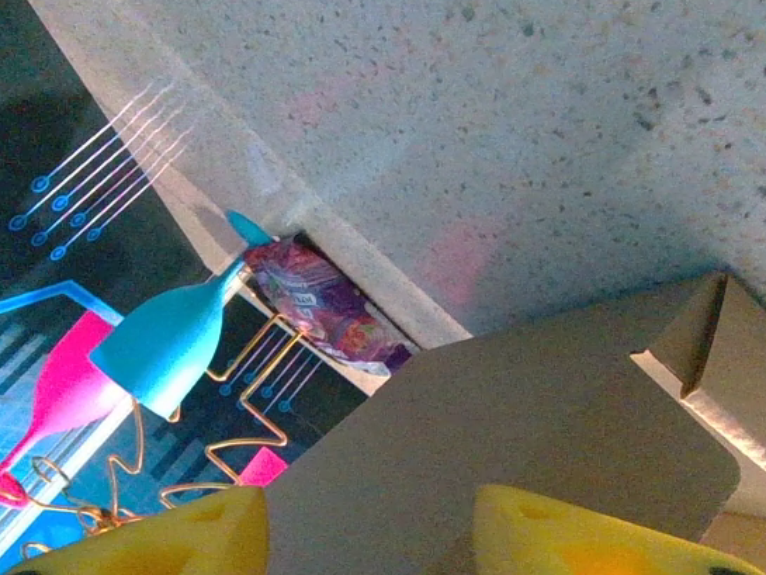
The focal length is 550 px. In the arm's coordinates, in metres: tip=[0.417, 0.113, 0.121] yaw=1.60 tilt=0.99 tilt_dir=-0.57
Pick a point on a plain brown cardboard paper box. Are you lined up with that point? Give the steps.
Plain brown cardboard paper box: at (543, 406)
Going straight down, the gripper lands at: (687, 101)
Gap right in the image ≈ 0.019 m, after correcting for the viewing angle (in raw pixels, the point is left of the landing spot)
Gap up in the image ≈ -0.056 m
Image right, in the arm's axes = (cos(yaw), sin(yaw)) = (cos(1.60), sin(1.60)) = (-0.029, 1.000)
Image up, in the arm's axes = (-sin(yaw), cos(yaw)) = (-1.000, -0.029)
Move = gap right × image right + gap up × image up = 0.019 × (-0.029, 1.000) + (-0.056) × (-1.000, -0.029) = (0.055, 0.021) m
Goal = tip + move = (0.417, 0.113) + (0.055, 0.021) = (0.472, 0.134) m
Distance to move = √(0.055² + 0.021²) = 0.059 m
Lined up (within 0.02 m)? 0.059 ≥ 0.02, so no
